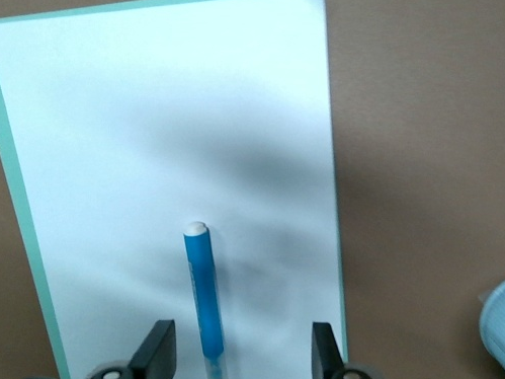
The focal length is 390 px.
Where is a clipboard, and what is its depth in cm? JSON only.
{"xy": [97, 119], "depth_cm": 25.5}
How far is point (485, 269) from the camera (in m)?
0.272
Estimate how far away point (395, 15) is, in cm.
23.6
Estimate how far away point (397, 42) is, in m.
0.240
